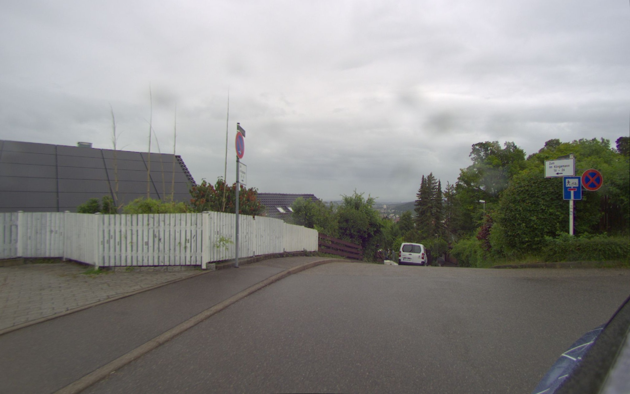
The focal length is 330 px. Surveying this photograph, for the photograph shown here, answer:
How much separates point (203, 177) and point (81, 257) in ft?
13.0

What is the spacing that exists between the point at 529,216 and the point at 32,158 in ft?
60.1

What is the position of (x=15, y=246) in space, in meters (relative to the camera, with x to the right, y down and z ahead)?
(-6.63, 1.14, 7.32)

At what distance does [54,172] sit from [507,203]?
16.8m

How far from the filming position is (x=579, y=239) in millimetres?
8642

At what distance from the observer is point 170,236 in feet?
20.9

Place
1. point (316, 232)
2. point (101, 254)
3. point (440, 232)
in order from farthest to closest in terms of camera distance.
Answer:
point (440, 232) → point (316, 232) → point (101, 254)

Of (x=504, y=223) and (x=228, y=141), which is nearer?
(x=228, y=141)

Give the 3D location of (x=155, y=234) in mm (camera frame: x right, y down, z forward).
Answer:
(-3061, 781, 6406)

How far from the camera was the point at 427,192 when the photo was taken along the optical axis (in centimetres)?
6816

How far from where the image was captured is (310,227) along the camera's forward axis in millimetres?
12952

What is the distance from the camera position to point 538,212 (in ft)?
31.9

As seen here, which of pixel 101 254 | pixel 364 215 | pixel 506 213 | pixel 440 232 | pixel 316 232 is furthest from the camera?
pixel 440 232

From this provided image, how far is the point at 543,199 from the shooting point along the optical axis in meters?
9.70

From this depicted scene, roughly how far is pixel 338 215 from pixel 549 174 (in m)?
11.9

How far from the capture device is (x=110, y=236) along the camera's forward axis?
6.41m

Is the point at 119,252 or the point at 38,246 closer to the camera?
the point at 119,252

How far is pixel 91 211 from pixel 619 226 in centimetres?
1473

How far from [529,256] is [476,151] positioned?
77071mm

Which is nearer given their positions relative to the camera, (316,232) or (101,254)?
(101,254)

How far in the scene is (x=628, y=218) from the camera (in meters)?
9.63

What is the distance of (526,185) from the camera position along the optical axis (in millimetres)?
10414

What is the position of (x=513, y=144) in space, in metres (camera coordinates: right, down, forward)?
(47.11, -10.97, 75.65)
